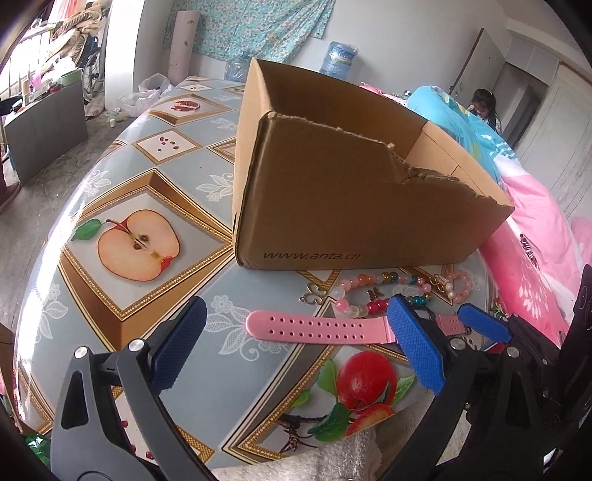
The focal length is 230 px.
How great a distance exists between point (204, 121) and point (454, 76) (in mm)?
2758

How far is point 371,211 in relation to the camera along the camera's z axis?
136 mm

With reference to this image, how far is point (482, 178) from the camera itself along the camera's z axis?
225 millimetres

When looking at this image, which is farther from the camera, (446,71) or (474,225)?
(446,71)

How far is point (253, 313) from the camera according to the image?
0.14 meters

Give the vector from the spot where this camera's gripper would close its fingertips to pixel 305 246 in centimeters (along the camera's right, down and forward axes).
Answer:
(0.6, -2.8, 2.1)

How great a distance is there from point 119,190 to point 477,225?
360mm

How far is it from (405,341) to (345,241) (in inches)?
3.32

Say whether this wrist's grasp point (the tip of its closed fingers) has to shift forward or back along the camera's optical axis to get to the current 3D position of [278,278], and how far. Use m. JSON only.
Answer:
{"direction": "forward", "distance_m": 0.036}

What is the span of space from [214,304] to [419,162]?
1.223ft

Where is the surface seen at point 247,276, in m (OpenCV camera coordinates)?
(-0.036, 0.029, 0.159)

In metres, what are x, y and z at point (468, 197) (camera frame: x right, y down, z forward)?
(0.135, -0.031, 0.140)

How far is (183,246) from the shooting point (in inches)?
6.15

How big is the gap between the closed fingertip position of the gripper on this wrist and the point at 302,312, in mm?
30

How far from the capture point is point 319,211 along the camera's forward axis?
12.8 centimetres

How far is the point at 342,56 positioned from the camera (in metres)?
1.44

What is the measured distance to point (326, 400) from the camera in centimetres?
11.9

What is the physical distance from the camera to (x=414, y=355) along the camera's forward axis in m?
0.07

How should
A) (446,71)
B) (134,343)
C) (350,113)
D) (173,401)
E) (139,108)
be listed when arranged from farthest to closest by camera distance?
1. (446,71)
2. (139,108)
3. (350,113)
4. (173,401)
5. (134,343)

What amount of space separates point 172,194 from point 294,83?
21.0 cm

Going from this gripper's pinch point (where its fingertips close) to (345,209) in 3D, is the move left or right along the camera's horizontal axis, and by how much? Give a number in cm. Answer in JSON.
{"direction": "right", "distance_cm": 2.8}

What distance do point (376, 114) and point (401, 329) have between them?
33.1cm

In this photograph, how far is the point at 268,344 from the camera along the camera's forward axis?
0.435ft

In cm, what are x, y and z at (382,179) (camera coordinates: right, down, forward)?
(4.7, -3.1, 11.7)

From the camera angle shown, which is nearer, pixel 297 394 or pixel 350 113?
pixel 297 394

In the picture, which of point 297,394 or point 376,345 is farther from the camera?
point 376,345

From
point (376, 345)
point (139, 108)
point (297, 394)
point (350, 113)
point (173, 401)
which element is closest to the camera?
point (173, 401)
